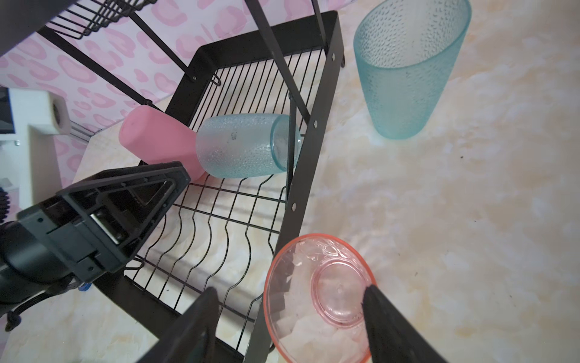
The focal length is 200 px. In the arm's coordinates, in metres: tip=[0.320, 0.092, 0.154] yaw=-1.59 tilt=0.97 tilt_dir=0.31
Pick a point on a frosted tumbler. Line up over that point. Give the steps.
Frosted tumbler: pixel (241, 145)
Spot straight below the gripper: (344, 289)
Gap right in the picture ≈ -0.076 m
Gap up in the picture ≈ 0.131 m
Picture right, in the arm's axes = (cos(yaw), sin(yaw)) = (cos(-1.59), sin(-1.59)) = (-0.019, -1.000)
Picture up, in the arm's axes = (-sin(yaw), cos(yaw)) = (1.000, -0.019)
Move = gap right · picture right + gap up · picture up = -0.076 · (-0.019, -1.000) + 0.131 · (1.000, -0.019) = (0.132, 0.074) m
Target = tip + move = (0.320, 0.092) + (0.132, 0.074) = (0.452, 0.166) m
Length of the move = √(0.132² + 0.074²) = 0.151 m
Lined up before moving (within 0.02 m)? 0.151 ≥ 0.02, so no
